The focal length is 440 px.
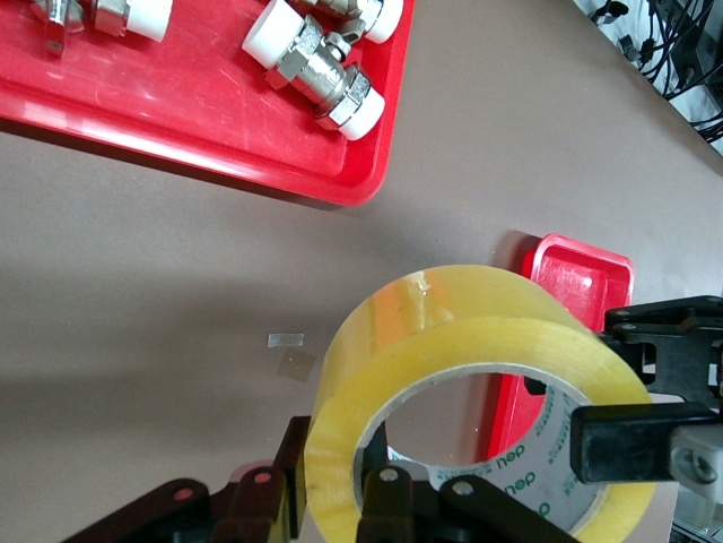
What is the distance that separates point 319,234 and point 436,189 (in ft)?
0.47

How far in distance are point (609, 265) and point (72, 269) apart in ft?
2.13

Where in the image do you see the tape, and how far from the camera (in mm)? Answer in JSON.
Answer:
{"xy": [462, 328], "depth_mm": 122}

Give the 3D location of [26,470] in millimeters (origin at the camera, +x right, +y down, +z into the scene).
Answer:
(-207, 118, 266)

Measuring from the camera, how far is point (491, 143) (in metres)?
0.48

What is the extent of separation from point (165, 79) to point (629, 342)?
31.8 cm

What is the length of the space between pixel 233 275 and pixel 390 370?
9.03 inches

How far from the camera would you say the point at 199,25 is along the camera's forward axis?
0.950ft

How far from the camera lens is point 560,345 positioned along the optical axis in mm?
123

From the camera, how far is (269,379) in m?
0.36

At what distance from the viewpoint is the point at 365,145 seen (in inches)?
14.08

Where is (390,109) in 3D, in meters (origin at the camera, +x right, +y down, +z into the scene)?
(0.020, -0.135, 0.354)

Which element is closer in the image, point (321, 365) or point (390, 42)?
point (390, 42)

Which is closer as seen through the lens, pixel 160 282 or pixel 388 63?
pixel 160 282

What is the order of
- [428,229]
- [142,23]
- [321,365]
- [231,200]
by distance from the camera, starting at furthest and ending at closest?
[428,229] > [321,365] > [231,200] > [142,23]

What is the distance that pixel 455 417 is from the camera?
503 millimetres

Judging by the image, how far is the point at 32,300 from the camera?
0.843 feet

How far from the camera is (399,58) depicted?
35.3 centimetres
